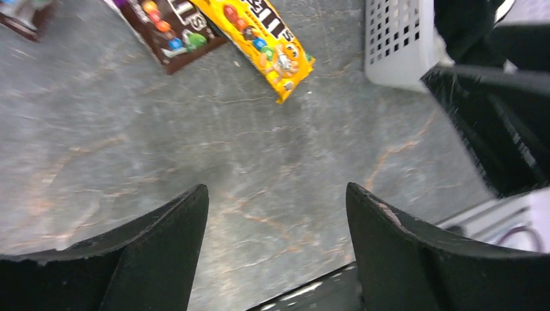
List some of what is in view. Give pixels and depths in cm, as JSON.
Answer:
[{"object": "yellow bag", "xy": [256, 39], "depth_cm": 22.9}]

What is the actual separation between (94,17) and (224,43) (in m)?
0.094

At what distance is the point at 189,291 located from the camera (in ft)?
0.386

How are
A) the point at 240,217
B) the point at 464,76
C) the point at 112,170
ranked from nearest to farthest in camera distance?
the point at 464,76 < the point at 112,170 < the point at 240,217

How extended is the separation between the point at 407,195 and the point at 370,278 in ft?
0.911

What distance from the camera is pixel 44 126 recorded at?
18.9 centimetres

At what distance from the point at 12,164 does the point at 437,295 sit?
0.243 m

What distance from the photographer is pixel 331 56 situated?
0.975ft

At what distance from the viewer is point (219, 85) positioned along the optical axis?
0.243 metres

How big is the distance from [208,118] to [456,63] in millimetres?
248

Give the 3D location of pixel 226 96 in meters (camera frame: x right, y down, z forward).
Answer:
(-0.047, -0.052, 0.246)

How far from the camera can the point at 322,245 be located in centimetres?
29.7

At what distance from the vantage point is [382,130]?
13.14 inches

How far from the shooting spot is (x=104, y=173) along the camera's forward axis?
205mm

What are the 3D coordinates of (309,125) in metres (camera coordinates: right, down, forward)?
(0.031, -0.032, 0.286)

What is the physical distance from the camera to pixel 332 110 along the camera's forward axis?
11.78 inches

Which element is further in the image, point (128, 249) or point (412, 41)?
point (412, 41)

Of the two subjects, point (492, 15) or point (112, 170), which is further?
point (492, 15)
